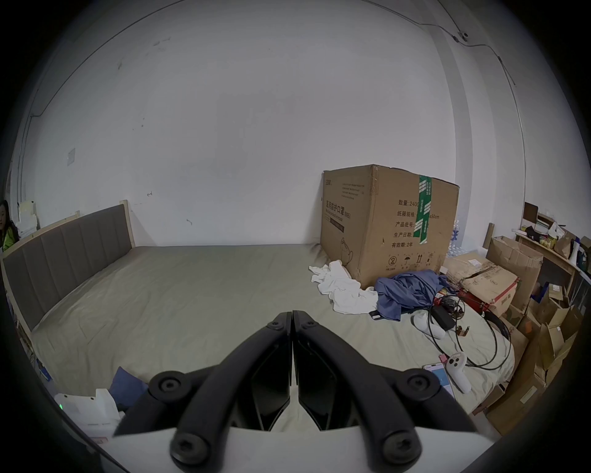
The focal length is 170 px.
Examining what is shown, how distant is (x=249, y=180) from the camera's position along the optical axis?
41.56 inches

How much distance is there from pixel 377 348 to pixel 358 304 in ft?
0.590

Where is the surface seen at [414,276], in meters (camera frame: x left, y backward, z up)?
(-0.469, -0.576, -0.154)

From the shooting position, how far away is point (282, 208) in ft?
3.730

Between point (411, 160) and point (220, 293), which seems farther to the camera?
point (411, 160)

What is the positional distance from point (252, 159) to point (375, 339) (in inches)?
43.72

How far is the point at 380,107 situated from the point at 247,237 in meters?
1.376

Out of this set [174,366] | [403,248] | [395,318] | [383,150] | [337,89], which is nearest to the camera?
[174,366]

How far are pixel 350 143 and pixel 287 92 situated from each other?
0.551 meters

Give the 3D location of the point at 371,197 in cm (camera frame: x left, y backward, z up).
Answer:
(-25.7, -54.9, 13.4)

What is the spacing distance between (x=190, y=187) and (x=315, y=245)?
0.937 m

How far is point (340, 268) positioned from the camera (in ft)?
2.403

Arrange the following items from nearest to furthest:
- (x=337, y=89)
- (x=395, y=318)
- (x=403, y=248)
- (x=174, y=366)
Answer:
1. (x=174, y=366)
2. (x=395, y=318)
3. (x=403, y=248)
4. (x=337, y=89)

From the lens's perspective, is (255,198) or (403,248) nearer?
(403,248)

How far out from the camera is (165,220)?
3.443 feet

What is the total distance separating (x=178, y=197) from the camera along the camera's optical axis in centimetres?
101.9

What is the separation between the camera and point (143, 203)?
98.2cm

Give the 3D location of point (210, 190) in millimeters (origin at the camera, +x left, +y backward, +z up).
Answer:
(560, -1039, 303)

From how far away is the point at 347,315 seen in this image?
53.7cm

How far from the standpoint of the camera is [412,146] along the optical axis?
107.4 cm

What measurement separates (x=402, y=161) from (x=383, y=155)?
190mm

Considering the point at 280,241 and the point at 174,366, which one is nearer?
the point at 174,366

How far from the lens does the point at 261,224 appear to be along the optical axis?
1153mm
